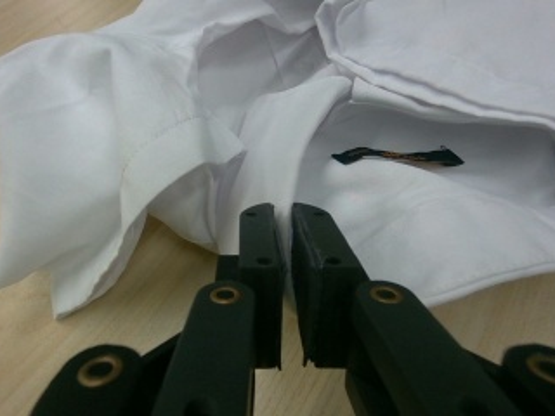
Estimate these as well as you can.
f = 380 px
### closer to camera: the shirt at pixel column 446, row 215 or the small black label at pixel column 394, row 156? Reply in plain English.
Of the shirt at pixel column 446, row 215 and the small black label at pixel column 394, row 156, the lower depth value goes to the shirt.

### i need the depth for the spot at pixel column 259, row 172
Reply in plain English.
The z-distance from the camera to the spot at pixel column 259, row 172 is 12.7 cm.

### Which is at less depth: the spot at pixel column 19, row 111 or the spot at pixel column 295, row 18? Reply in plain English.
Of the spot at pixel column 295, row 18 and the spot at pixel column 19, row 111, the one nearer the lens is the spot at pixel column 19, row 111.

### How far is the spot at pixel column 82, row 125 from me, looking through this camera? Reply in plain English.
The depth of the spot at pixel column 82, row 125 is 10.5 cm.

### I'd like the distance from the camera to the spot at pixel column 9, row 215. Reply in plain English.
From where the picture was taken, the spot at pixel column 9, row 215 is about 9.4 cm away.

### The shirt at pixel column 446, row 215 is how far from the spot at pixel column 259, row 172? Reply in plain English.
The straight-line distance between the spot at pixel column 259, row 172 and the shirt at pixel column 446, row 215 is 5.8 cm.

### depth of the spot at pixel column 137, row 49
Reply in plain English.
The camera is separated from the spot at pixel column 137, row 49 by 12.1 cm.

